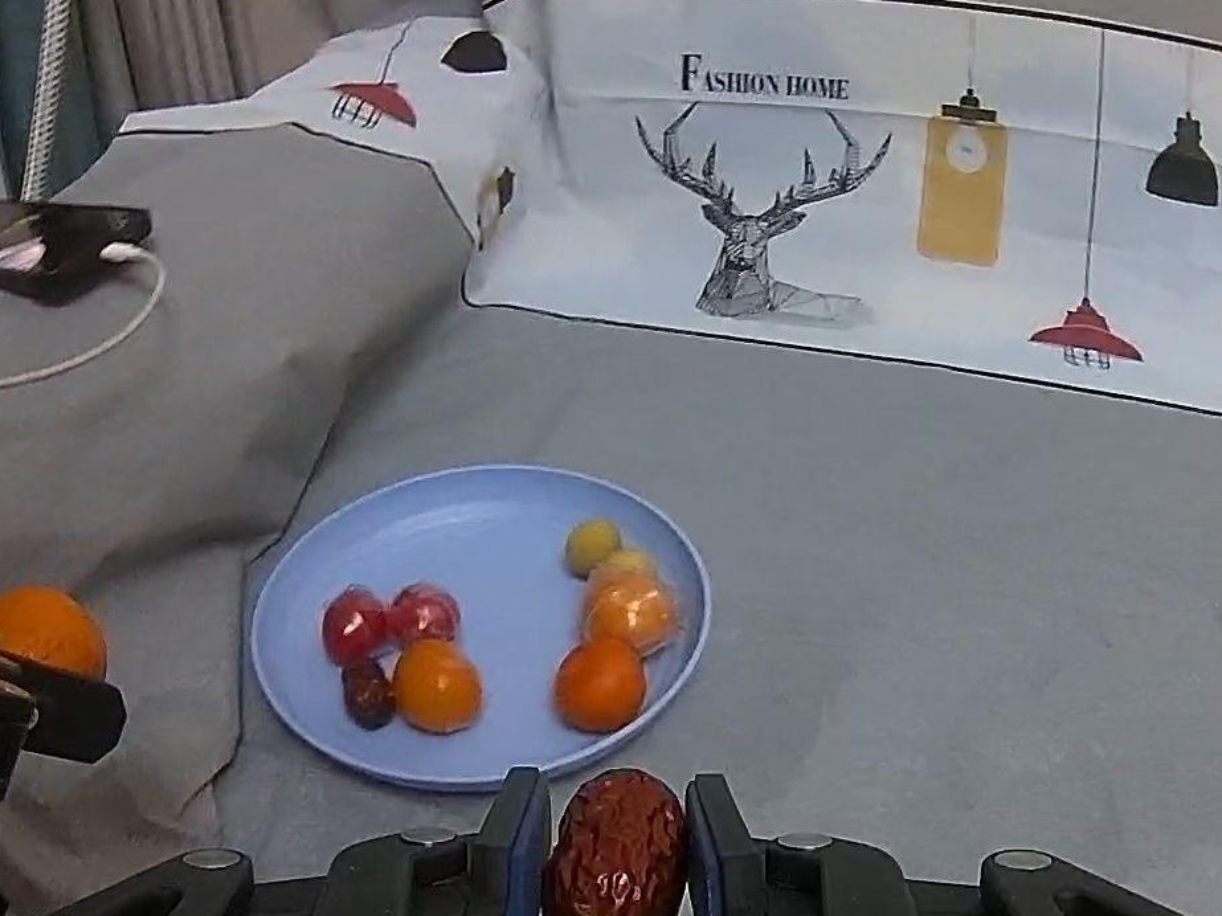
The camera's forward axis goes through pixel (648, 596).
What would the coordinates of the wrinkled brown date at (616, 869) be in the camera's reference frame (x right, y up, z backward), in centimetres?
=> -0.1, -3.8, -11.9
